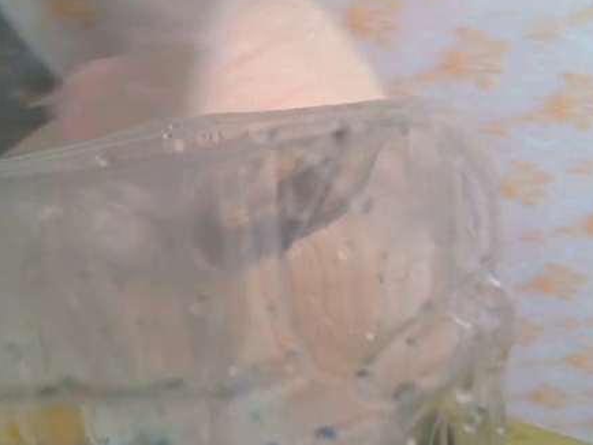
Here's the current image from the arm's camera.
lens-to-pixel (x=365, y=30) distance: 47.1 cm
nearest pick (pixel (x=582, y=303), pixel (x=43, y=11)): Pixel (x=43, y=11)
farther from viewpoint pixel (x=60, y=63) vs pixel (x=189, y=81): Pixel (x=60, y=63)
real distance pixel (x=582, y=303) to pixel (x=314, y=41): 46.4 cm
